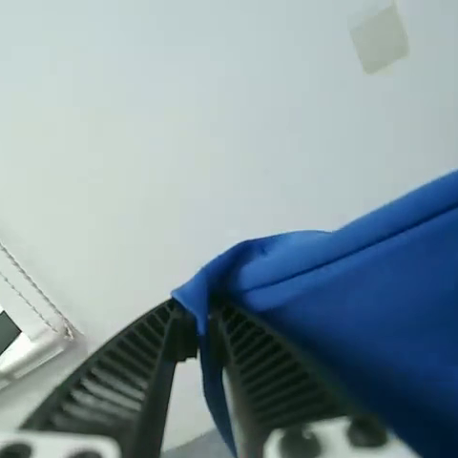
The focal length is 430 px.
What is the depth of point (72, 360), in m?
0.66
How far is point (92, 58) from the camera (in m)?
0.56
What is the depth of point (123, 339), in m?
0.11
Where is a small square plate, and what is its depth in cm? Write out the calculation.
Position in the image: (379, 36)
Opposite edges: (356, 49), (403, 29)
Size in pixels = sqrt((403 - 356)^2 + (49 - 29)^2) = 51 px
Actual size: about 6.2 cm
Depth = focal length * actual size / size in pixels = 430 * 6.2 / 51 = 52.3 cm
